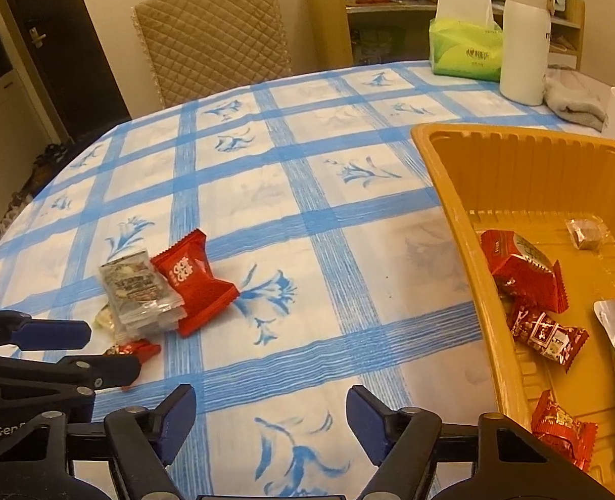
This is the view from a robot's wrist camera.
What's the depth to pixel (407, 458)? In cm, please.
~6.8 cm
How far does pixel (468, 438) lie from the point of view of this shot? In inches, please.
~3.1 in
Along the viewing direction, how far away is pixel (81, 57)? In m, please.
~2.266 m
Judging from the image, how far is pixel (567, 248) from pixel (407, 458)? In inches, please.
~10.3 in
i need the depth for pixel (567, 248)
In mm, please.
~248 mm
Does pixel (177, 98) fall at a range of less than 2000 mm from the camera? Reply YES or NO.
YES
